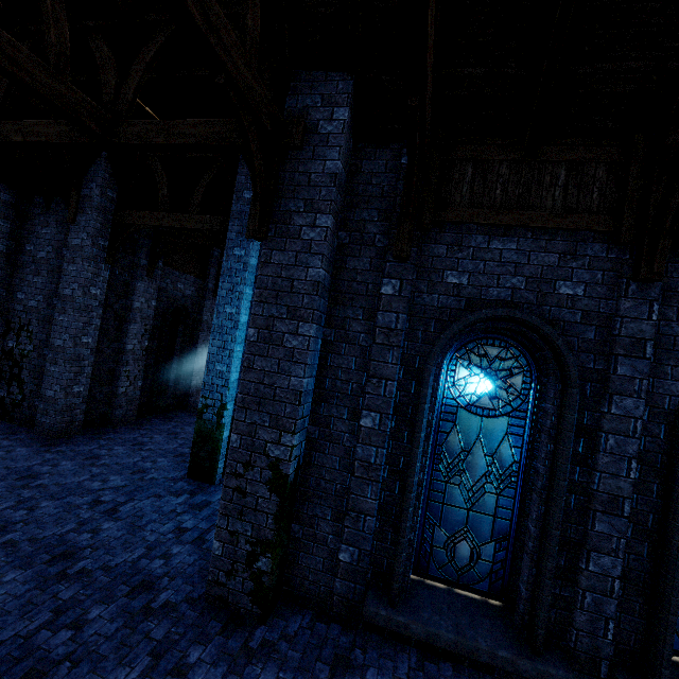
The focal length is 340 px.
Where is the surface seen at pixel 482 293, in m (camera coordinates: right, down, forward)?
(1.98, -0.64, 4.70)

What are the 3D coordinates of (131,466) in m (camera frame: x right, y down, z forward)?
(-5.40, 3.29, 8.80)

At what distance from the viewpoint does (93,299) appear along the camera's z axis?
33.6ft

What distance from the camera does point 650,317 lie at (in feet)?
13.7

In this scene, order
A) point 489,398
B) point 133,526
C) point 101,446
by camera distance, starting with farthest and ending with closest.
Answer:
point 101,446, point 133,526, point 489,398

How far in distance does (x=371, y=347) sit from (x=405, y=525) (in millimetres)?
2430

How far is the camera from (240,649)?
4.21 meters

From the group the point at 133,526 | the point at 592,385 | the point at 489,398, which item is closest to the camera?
the point at 592,385

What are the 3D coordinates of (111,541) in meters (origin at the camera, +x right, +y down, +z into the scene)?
(-3.90, 3.46, 5.81)

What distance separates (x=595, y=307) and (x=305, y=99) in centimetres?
493

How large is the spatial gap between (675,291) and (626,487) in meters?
2.48

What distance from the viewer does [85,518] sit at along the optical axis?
6.34 metres

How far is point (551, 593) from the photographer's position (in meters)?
4.10

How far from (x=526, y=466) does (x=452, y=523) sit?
1.36 metres

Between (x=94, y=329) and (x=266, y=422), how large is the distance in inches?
342

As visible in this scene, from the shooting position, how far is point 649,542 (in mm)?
4098

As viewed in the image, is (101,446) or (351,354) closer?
(351,354)

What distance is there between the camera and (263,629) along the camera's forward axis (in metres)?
4.55

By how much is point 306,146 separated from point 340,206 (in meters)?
0.94

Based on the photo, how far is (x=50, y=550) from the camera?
212 inches

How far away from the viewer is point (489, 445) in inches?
194

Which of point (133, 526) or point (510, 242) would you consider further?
point (133, 526)
